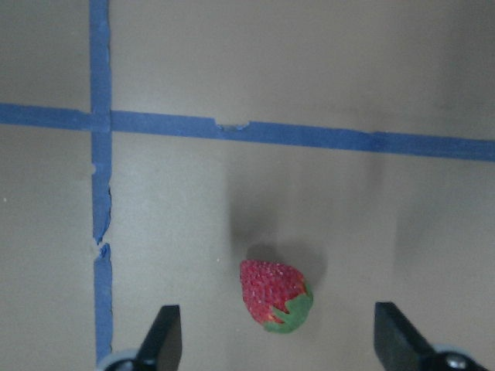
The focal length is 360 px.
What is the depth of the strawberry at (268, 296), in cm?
16.7
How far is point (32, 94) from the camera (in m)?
0.169
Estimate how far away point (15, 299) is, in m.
0.195
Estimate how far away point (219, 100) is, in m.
0.167
